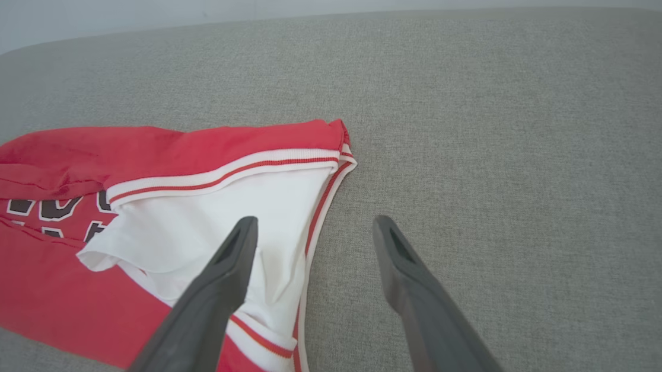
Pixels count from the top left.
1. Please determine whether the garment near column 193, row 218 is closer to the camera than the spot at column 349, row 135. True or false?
True
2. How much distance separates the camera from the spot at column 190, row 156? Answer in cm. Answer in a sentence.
The spot at column 190, row 156 lies at roughly 20.0 cm from the camera.
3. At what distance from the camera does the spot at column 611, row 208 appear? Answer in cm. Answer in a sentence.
The camera sees the spot at column 611, row 208 at a depth of 17.2 cm.
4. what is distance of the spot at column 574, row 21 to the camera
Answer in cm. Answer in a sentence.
Relative to the camera, the spot at column 574, row 21 sits at a depth of 27.8 cm.
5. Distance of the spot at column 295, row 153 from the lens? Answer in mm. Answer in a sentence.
The spot at column 295, row 153 sits 179 mm from the camera.
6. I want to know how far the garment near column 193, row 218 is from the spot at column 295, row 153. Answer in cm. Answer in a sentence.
The vector from the garment near column 193, row 218 to the spot at column 295, row 153 has a length of 7.4 cm.
